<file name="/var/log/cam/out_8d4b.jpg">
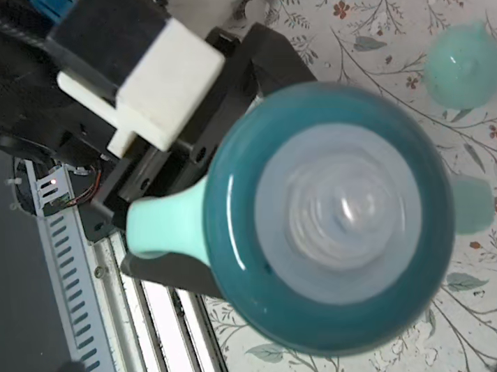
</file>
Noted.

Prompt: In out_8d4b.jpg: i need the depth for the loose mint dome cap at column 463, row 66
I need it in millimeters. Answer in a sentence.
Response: It's about 373mm away.

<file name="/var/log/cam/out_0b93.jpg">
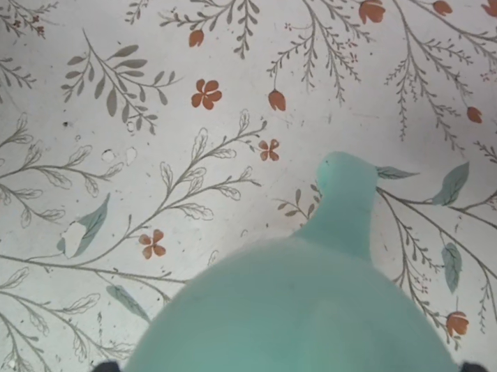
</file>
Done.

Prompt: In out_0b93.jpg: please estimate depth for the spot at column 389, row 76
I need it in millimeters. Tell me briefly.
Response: Roughly 256mm from the viewpoint.

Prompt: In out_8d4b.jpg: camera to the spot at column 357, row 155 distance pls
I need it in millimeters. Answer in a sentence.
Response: That's 112mm.

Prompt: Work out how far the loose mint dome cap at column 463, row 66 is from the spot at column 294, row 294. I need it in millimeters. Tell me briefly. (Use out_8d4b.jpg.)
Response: Close to 335mm.

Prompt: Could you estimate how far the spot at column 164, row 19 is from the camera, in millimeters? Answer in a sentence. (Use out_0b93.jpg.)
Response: I'd say 266mm.

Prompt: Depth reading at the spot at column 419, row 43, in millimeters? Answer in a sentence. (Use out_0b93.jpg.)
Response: The spot at column 419, row 43 sits about 257mm away.

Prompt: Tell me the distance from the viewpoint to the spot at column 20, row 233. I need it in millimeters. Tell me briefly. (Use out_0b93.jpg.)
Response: Depth: 260mm.

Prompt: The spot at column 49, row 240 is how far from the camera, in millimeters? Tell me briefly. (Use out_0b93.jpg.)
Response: Close to 259mm.

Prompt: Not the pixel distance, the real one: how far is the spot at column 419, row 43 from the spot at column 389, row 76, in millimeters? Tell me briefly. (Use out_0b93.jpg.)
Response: Roughly 27mm.

